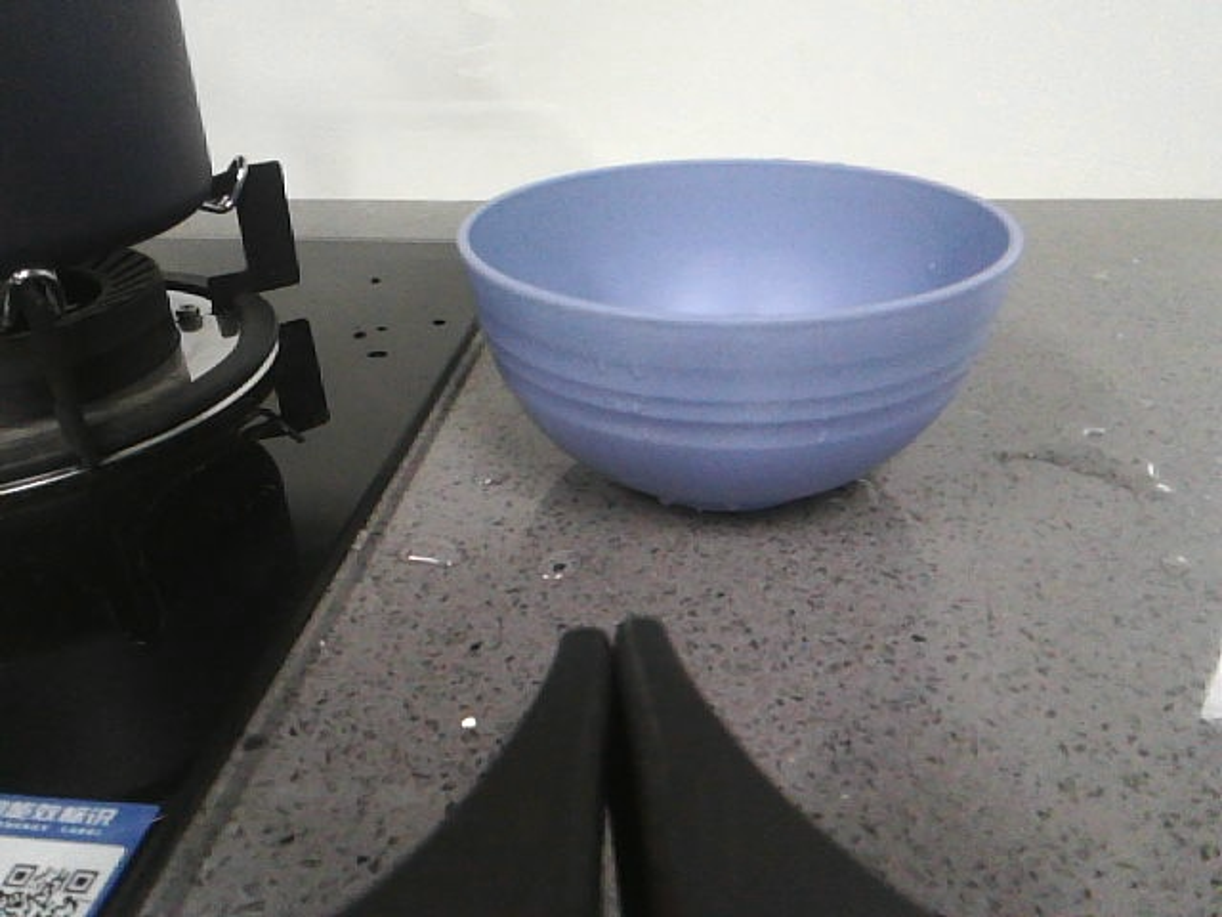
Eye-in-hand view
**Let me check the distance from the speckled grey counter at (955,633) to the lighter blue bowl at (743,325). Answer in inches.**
3.6

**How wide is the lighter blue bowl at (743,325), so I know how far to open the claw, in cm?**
12.0

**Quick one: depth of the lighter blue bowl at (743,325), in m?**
0.188

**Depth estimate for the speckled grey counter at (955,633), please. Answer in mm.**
218

